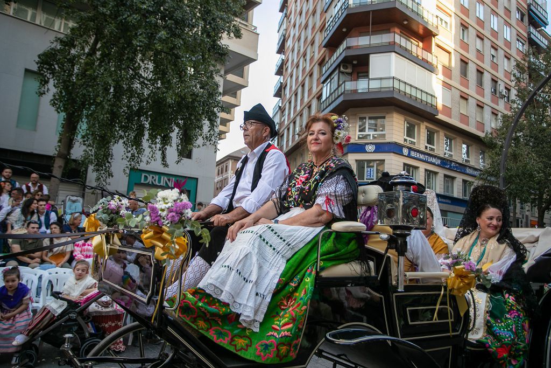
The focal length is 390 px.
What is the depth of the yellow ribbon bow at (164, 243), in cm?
202.7
